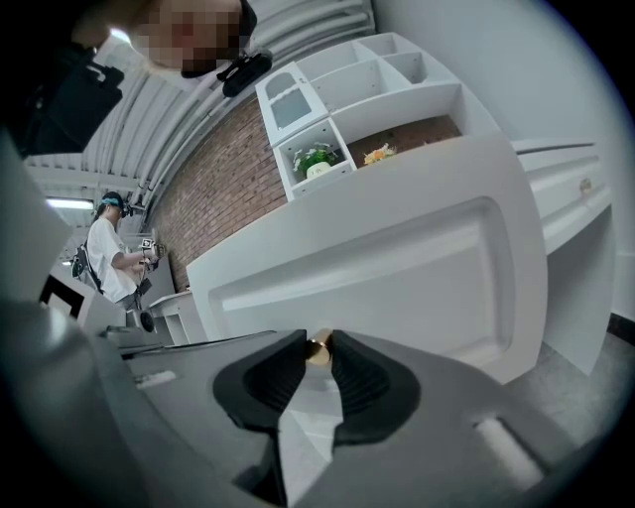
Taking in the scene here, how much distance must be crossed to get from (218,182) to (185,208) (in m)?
0.72

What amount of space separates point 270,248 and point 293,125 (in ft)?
2.39

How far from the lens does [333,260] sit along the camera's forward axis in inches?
4.08

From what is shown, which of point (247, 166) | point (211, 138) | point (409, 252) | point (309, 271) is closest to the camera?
point (409, 252)

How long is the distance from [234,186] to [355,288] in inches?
54.15

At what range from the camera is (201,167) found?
1266 mm

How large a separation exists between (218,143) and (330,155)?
4.675 feet

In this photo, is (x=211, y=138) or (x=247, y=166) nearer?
(x=247, y=166)

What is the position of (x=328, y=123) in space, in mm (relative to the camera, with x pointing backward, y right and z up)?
(-529, 47, 578)

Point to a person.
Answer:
(108, 252)

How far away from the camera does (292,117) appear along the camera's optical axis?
549mm

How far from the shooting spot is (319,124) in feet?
1.73

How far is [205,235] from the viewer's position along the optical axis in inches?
49.57

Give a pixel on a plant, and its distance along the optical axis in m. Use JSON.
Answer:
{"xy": [318, 160], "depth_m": 0.585}

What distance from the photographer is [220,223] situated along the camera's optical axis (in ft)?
3.85

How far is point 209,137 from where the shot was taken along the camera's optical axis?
1232mm

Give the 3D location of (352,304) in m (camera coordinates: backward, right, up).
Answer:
(-0.101, 0.024, -0.034)

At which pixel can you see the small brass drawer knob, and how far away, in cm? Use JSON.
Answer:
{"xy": [318, 347], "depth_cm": 9.4}

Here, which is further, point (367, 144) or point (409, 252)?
point (367, 144)

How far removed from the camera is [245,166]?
3.446 ft
